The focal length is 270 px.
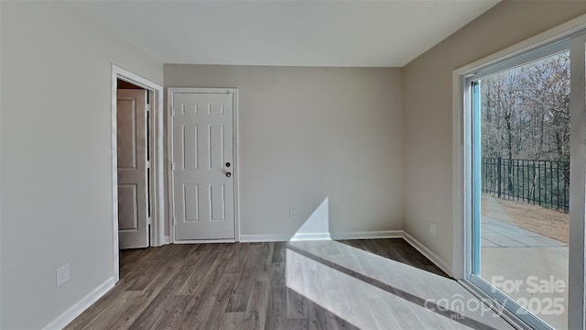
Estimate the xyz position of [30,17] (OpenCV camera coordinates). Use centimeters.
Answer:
(-170, -95, 175)

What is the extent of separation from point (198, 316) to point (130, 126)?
8.34ft

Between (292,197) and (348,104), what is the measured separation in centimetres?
153

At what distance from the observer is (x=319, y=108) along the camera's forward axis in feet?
12.4

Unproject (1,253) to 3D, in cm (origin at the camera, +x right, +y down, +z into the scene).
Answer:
(-168, 51, 155)

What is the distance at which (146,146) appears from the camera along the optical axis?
348 cm

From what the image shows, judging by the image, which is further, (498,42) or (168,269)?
(168,269)

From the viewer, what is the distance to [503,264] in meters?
2.26

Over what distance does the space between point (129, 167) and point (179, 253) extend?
128 cm

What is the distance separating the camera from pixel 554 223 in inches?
70.4

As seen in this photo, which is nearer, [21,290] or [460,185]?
[21,290]

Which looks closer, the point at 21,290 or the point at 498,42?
the point at 21,290

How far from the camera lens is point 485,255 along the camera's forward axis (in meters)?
2.44

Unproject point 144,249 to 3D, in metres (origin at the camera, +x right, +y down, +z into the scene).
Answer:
(-1.93, 1.10, 3.50)

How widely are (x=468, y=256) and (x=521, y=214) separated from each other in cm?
70

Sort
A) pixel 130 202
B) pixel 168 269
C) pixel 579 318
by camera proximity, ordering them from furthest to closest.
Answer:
pixel 130 202 > pixel 168 269 > pixel 579 318

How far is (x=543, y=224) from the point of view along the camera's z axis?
187 centimetres

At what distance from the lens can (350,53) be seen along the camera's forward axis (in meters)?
3.21

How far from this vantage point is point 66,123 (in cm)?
203

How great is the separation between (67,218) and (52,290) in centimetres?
50

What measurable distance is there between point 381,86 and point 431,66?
82 centimetres

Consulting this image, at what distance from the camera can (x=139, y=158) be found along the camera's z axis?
348 centimetres

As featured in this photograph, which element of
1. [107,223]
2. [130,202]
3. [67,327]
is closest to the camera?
[67,327]
